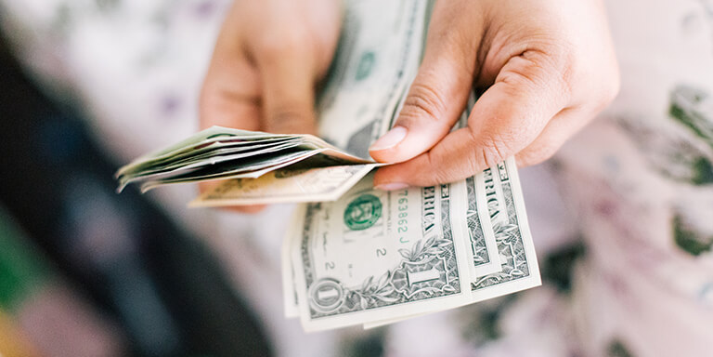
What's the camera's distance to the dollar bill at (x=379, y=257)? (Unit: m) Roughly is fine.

0.20 metres

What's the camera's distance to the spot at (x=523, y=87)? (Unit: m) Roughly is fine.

0.18 metres

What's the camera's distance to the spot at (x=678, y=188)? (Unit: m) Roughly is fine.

0.24 metres

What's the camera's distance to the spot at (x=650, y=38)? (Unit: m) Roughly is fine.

0.24 metres

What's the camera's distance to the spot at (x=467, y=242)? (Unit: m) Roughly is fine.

0.19 metres

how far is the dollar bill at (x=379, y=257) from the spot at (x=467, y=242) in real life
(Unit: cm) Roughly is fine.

3 centimetres

